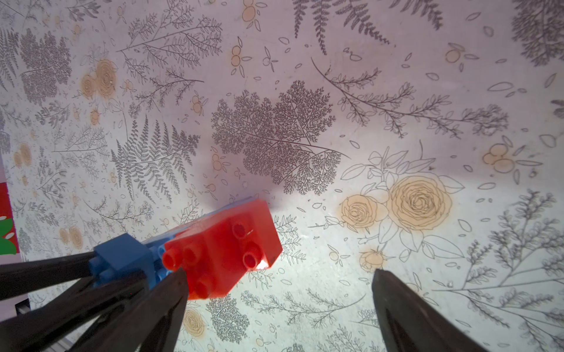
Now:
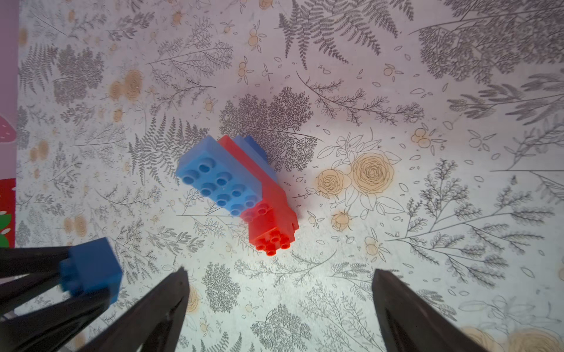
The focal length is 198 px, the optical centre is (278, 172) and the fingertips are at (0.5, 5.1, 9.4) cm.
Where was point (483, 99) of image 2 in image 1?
out of view
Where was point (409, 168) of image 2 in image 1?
[476, 200]
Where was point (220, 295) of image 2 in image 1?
[228, 325]
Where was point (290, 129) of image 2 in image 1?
[303, 140]
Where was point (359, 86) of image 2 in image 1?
[405, 79]
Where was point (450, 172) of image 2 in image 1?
[542, 210]
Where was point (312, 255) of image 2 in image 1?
[335, 297]
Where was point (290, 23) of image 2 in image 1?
out of view
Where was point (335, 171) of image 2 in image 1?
[366, 198]
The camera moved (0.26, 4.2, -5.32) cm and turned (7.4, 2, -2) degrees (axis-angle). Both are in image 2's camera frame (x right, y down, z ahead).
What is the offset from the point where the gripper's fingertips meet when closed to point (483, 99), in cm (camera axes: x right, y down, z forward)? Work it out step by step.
Match in image 1: out of view, so can't triangulate
Estimated depth ≈ 16.5 cm
Right of the camera ≈ 17.1 cm
Down from the camera ≈ -5.7 cm
From the fingertips = (right, down, depth) - fingertips = (17.1, -5.7, 16.5) - (0.5, 5.1, 9.4) = (16.6, -10.8, 7.1) cm
Between the fingers? no
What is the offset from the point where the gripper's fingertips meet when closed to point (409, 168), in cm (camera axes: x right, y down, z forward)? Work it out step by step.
Match in image 1: (476, 200)
Lens distortion: small
With the camera's turn undone = (476, 200) rotated by (-7.4, -2, 2) degrees = (467, 232)
Shift in y = 232 - 168 = 64 px
Pixels from centre = 232 - 172 = 60 px
Depth = (focal length · move down - pixels from centre · move ahead) / shift = (198 · 4.2 - 60 · (-5.32)) / 64 = (831.6 - (-319.2)) / 64 = 1150.8 / 64 = 18.0 cm
Right of the camera = (x - centre x) · depth / focal length = (409 - 278) · 18.0 / 198 = 11.9 cm
Down from the camera = (y - centre y) · depth / focal length = (168 - 172) · 18.0 / 198 = -0.4 cm
From the fingertips = (right, down, depth) - fingertips = (11.9, -0.4, 18.0) - (0.5, 5.1, 9.4) = (11.4, -5.5, 8.6) cm
Between the fingers? no
